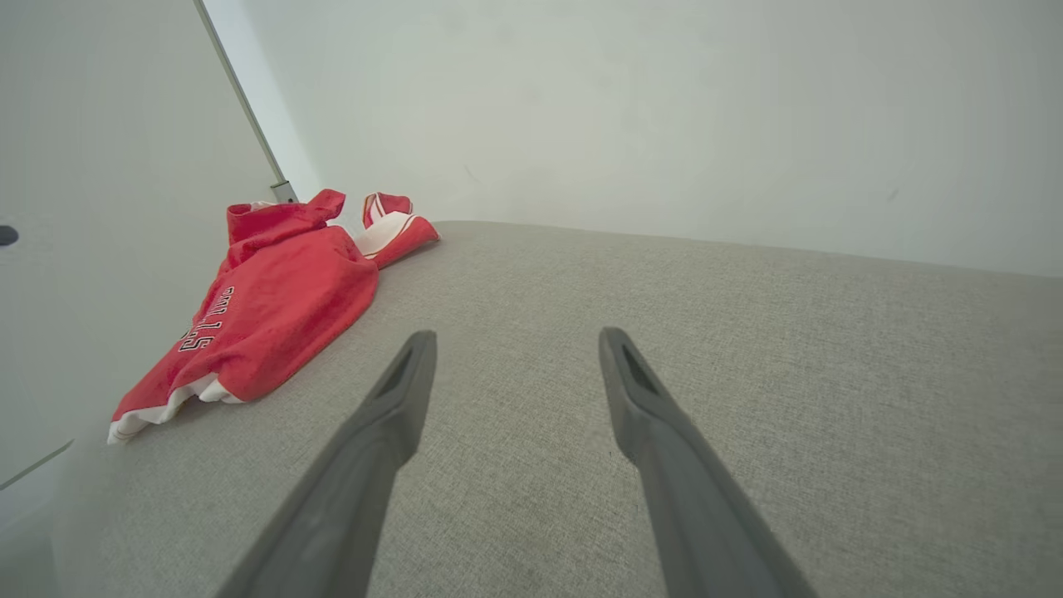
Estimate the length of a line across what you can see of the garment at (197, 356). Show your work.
Physical size ≈ 25.1 cm
Edges: (111, 443), (329, 226)
Size in pixels = √((329 − 111)² + (443 − 226)²) = 308 px
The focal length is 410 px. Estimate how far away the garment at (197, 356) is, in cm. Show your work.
Depth = focal length × physical size ÷ size in pixels = 410 × 25.1 ÷ 308 = 33.4 cm
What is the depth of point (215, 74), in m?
0.831
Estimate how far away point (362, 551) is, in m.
0.066
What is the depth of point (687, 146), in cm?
52.2
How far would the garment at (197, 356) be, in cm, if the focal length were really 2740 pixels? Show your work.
Depth = focal length × physical size ÷ size in pixels = 2740 × 25.1 ÷ 308 = 223.3 cm
